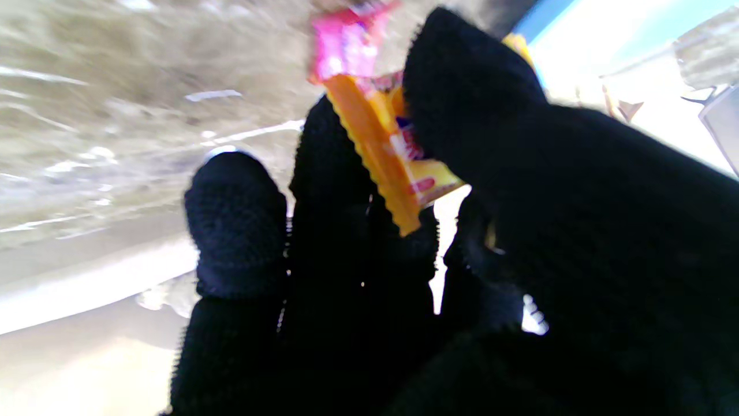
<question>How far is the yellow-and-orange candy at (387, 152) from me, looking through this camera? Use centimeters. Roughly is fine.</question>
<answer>8 cm, roughly.</answer>
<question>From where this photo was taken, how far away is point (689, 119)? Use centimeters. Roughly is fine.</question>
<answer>Maybe 68 cm.</answer>
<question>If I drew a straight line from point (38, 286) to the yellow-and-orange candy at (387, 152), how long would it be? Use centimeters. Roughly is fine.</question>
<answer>Best guess: 42 cm.</answer>
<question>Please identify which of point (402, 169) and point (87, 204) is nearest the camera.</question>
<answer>Pretty sure it's point (402, 169).</answer>
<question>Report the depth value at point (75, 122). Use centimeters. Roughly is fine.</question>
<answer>Approximately 16 cm.</answer>
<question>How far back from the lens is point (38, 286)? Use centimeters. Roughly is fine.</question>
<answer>About 31 cm.</answer>
